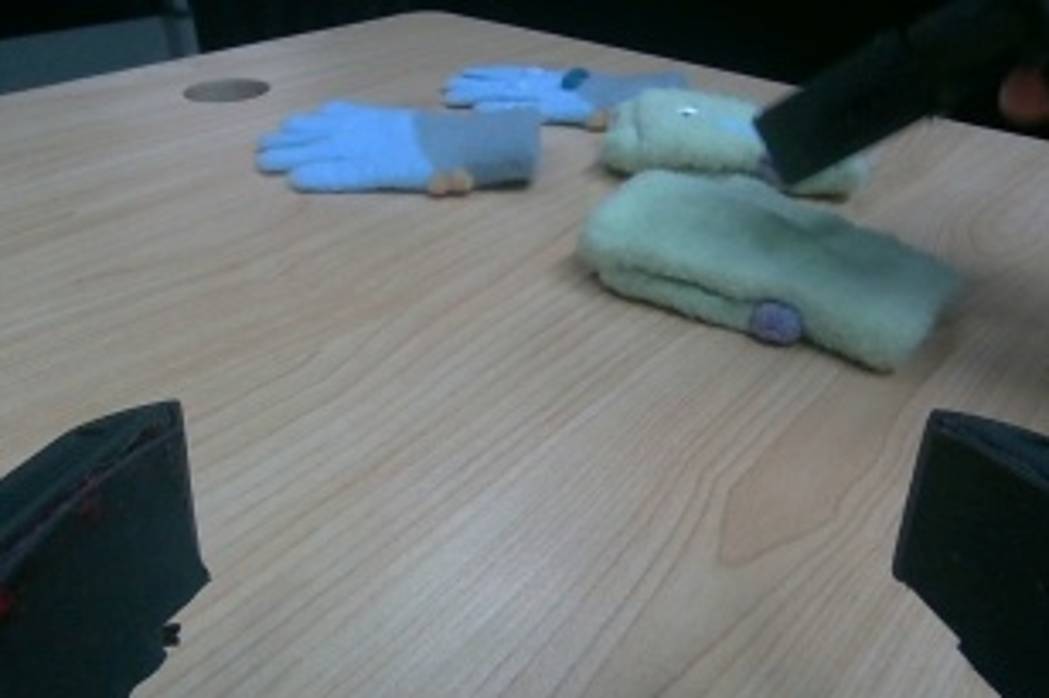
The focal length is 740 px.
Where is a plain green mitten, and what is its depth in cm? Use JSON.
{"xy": [699, 246], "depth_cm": 23.5}
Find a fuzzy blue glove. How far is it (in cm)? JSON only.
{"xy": [349, 148], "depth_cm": 33.8}
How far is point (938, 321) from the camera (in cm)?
24.4
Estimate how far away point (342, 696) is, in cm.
13.7
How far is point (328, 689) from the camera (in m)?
0.138
